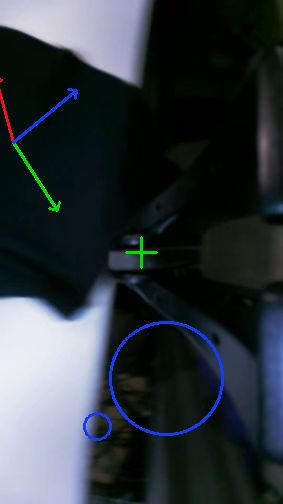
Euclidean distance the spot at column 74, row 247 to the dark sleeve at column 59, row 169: 2.7 inches
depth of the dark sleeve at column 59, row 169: 7.1 inches
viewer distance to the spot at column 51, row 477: 6.4 inches
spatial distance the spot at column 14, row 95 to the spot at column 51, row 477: 12.3 inches
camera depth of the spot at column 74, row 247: 7.0 inches
